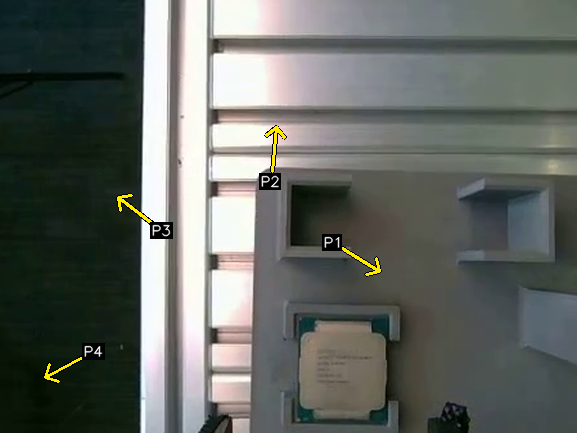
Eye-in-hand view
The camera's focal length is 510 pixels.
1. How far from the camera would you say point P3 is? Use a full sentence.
The z-distance from the camera to point P3 is 113.4 centimetres.
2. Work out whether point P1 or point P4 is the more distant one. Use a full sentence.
Of point P1 and point P4, the camera is farther from point P4.
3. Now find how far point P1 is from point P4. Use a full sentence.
The distance from point P4 to point P1 is 106.8 centimetres.
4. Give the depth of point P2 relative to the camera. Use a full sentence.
Point P2 sits 28.3 centimetres from the camera.
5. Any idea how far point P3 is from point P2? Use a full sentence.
Between point P3 and point P2, the distance is 92.7 centimetres.
